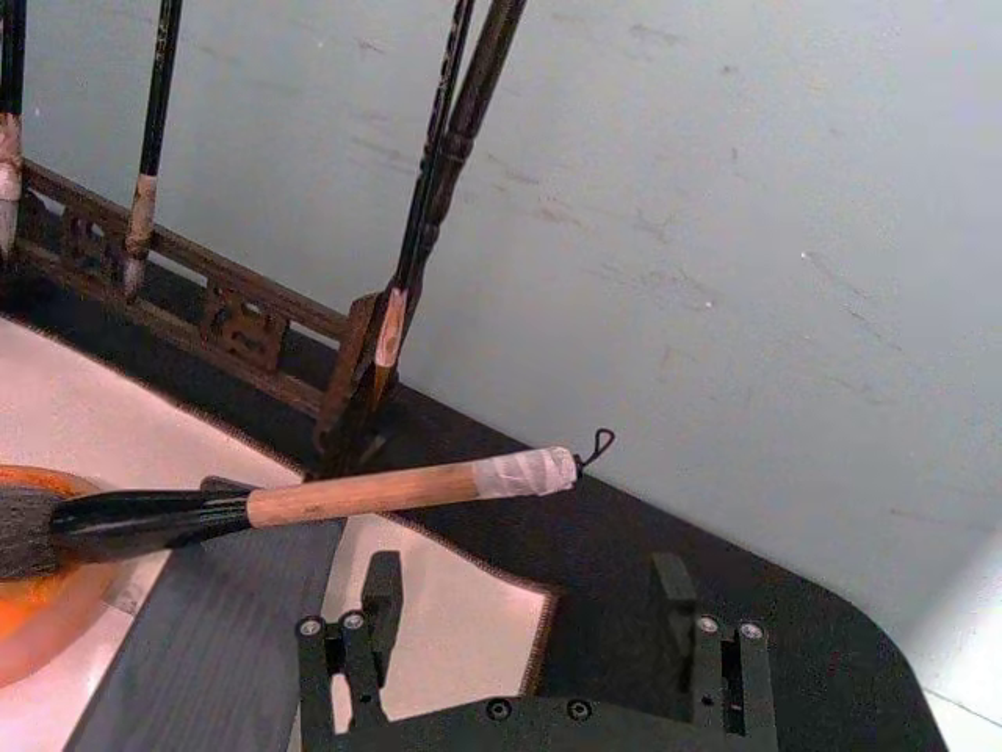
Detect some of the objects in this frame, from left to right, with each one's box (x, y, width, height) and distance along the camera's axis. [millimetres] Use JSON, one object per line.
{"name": "orange bowl", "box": [0, 465, 117, 221], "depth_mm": 226}
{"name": "beige placemat", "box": [0, 318, 299, 434], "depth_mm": 336}
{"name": "large calligraphy brush", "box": [0, 448, 595, 133], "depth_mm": 229}
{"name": "wooden brush stand", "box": [14, 161, 366, 314], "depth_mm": 325}
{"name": "gray cloth strip", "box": [67, 522, 276, 230], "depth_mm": 207}
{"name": "beige placemat", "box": [323, 515, 233, 218], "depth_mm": 305}

